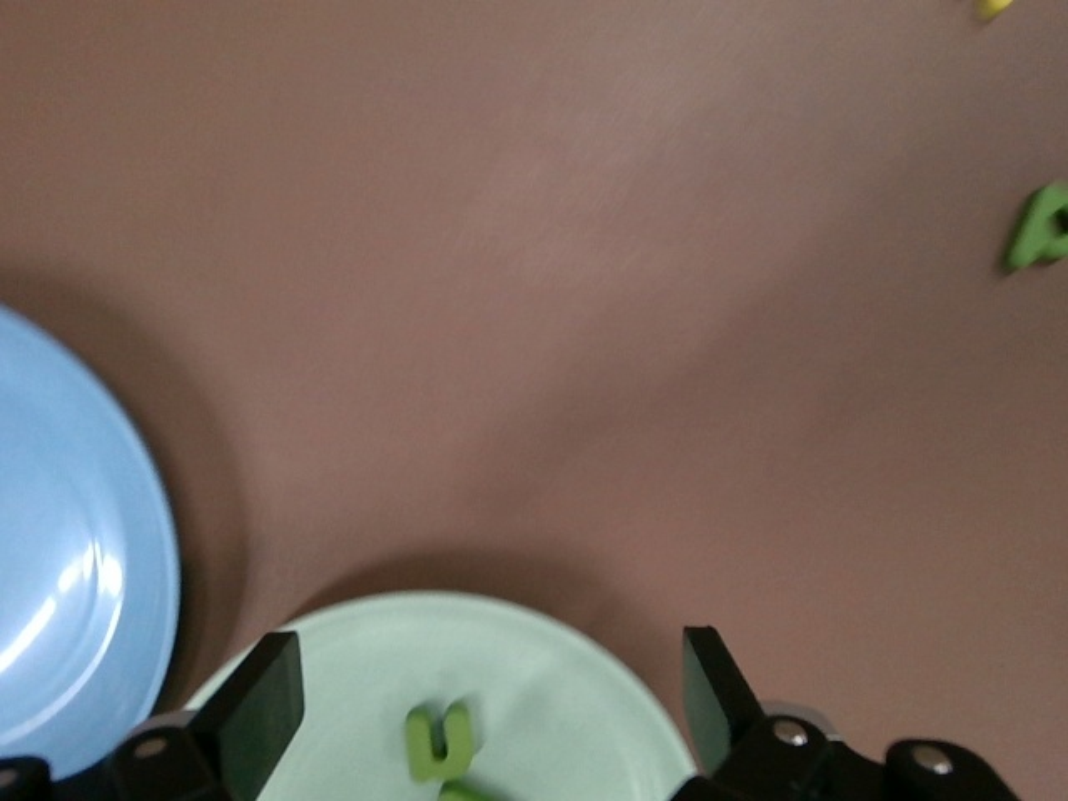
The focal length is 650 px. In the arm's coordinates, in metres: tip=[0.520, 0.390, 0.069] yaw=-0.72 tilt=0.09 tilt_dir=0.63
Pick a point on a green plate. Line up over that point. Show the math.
Green plate: at (569, 726)
Spot straight below the gripper: (502, 559)
Offset right in the picture ≈ 0.024 m
Offset up in the picture ≈ -0.060 m
Picture right, in the arm's axes = (cos(yaw), sin(yaw)) = (cos(-0.72), sin(-0.72)) = (0.752, -0.659)
Picture up, in the arm's axes = (-sin(yaw), cos(yaw)) = (0.659, 0.752)
Move = offset right · picture right + offset up · picture up = 0.024 · (0.752, -0.659) + (-0.060) · (0.659, 0.752) = (-0.021, -0.061) m
New position = tip + move = (0.520, 0.390) + (-0.021, -0.061) = (0.499, 0.329) m
Length of the move = √((-0.021)² + (-0.061)²) = 0.065 m
Lined up already (within 0.02 m)? 0.065 ≥ 0.02, so no
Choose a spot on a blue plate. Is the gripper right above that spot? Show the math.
Blue plate: at (87, 529)
Spot straight below the gripper: (502, 559)
Offset right in the picture ≈ -0.146 m
Offset up in the picture ≈ 0.016 m
Picture right, in the arm's axes = (cos(yaw), sin(yaw)) = (cos(-0.72), sin(-0.72)) = (0.752, -0.659)
Picture up, in the arm's axes = (-sin(yaw), cos(yaw)) = (0.659, 0.752)
Move = offset right · picture right + offset up · picture up = -0.146 · (0.752, -0.659) + 0.016 · (0.659, 0.752) = (-0.099, 0.108) m
New position = tip + move = (0.520, 0.390) + (-0.099, 0.108) = (0.421, 0.498) m
Length of the move = √((-0.099)² + 0.108²) = 0.147 m
Lined up (within 0.02 m)? 0.147 ≥ 0.02, so no
